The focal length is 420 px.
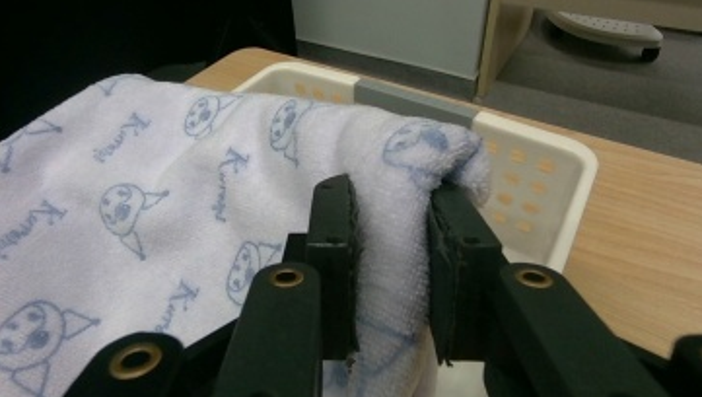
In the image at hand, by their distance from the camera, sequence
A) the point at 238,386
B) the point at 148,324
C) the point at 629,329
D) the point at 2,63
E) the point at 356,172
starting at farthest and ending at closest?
1. the point at 2,63
2. the point at 629,329
3. the point at 148,324
4. the point at 356,172
5. the point at 238,386

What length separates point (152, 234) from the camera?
138 millimetres

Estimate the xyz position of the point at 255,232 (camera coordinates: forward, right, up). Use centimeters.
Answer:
(12.3, -2.8, -1.0)

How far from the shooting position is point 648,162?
31.7 cm

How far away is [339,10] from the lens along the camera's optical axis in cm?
139.3

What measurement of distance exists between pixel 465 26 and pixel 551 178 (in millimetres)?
1165

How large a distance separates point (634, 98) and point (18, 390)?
5.423 feet

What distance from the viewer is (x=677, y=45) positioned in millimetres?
1577

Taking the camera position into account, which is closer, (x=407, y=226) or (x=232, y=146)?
(x=407, y=226)

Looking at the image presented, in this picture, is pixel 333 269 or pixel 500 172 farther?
pixel 500 172

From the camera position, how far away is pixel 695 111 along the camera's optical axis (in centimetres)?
129.9

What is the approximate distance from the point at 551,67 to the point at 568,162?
4.993 feet

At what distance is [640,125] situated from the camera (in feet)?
4.168

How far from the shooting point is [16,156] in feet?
0.485

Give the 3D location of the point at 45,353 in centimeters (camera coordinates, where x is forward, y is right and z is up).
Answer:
(11.6, -8.4, -4.3)

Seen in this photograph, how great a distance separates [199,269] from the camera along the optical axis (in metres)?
0.127

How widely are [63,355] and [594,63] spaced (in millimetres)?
1791

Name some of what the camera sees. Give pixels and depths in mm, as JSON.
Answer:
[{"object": "basket", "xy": [537, 160], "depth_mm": 221}, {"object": "towel", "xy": [160, 193], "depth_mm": 144}]
